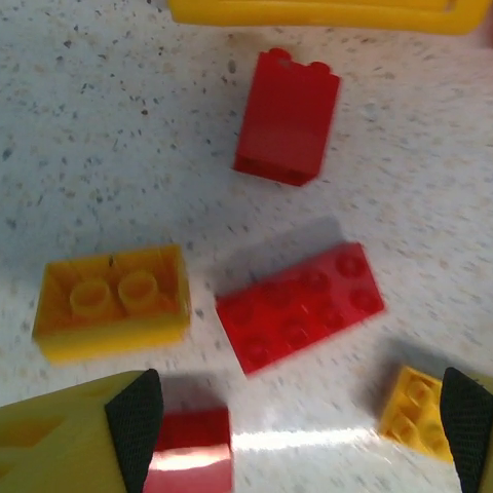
If the arm must stay on the far side of the tall red brick near <287, 118> from the small yellow brick near <415, 411>, which side of the tall red brick near <287, 118> should it be on, left or right? -> Left.
Moving the small yellow brick near <415, 411> which way, right or left, would make it more off-centre in the picture? -> Right.
